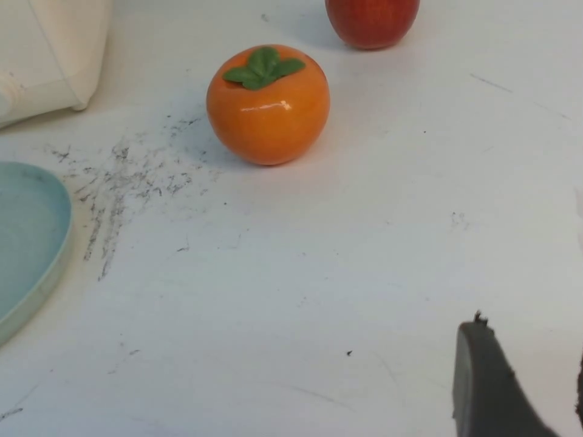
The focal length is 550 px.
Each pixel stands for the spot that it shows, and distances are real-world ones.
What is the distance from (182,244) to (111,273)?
0.044m

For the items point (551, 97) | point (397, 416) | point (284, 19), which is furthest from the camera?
point (284, 19)

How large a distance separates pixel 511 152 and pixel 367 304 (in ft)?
0.521

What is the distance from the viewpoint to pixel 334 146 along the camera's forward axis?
39.6 centimetres

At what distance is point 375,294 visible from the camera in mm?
292

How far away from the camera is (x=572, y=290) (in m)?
0.275

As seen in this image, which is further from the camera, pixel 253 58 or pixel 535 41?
pixel 535 41

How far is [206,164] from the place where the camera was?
40.1 cm

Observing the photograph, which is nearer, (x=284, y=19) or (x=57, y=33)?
(x=57, y=33)

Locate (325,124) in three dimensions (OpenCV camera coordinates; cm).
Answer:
(2.6, -7.2, 41.8)

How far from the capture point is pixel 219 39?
0.553 metres

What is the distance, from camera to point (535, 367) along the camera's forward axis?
0.248m

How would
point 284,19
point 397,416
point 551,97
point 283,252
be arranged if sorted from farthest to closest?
point 284,19
point 551,97
point 283,252
point 397,416

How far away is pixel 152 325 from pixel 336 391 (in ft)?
0.351

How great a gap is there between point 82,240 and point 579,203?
1.001ft

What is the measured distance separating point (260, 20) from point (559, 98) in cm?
30.9

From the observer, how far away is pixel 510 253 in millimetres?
299

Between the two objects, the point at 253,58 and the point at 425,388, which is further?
the point at 253,58

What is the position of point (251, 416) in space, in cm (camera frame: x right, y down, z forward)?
(-1.8, 9.0, 25.1)

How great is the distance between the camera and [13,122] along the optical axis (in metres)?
0.477

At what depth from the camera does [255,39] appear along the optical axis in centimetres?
54.4

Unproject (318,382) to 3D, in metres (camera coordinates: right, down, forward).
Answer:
(0.013, 0.077, 0.258)

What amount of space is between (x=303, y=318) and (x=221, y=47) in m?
0.343
